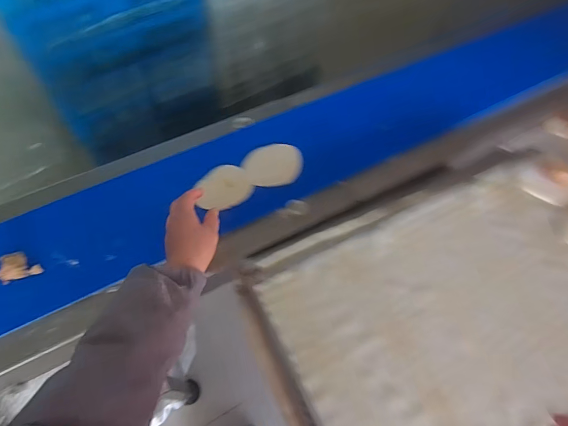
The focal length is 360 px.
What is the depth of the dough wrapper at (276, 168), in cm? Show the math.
Edge pixels: (241, 165), (303, 165)
True size: about 12.4 cm
Size in the image = 303 - 241 = 62 px
Distance from the camera = focal length * true size / size in the image = 360 * 12.4 / 62 = 72.0 cm
